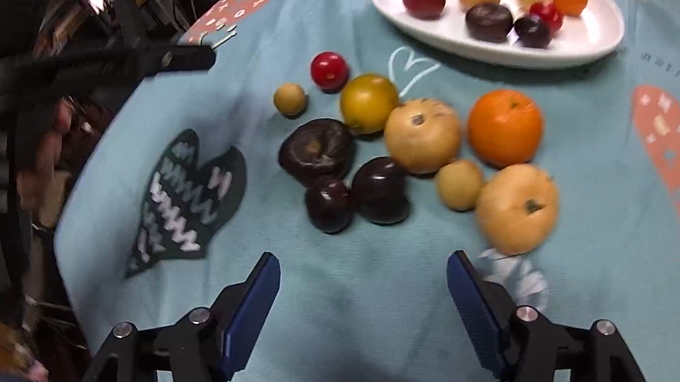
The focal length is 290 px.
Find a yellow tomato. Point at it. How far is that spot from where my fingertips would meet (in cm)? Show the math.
Where the fingertips would meet: pixel (367, 261), depth ≈ 12.9 cm
Yellow tomato: pixel (369, 101), depth ≈ 17.1 cm
Forward = object depth - fingertip depth = 17.1 - 12.9 = 4.2 cm
Right of the fingertips ≈ 0.1 cm
Down from the fingertips ≈ -8.4 cm
Straight-line distance = √(forward² + right² + down²) = √(4.2² + 0.1² + (-8.4)²) = 9.4 cm
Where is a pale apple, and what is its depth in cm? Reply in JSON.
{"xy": [518, 209], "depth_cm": 12.0}
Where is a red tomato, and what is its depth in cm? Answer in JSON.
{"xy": [329, 70], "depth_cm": 20.8}
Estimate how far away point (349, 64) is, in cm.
22.7
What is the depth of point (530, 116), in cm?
13.6
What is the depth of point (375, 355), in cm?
12.9
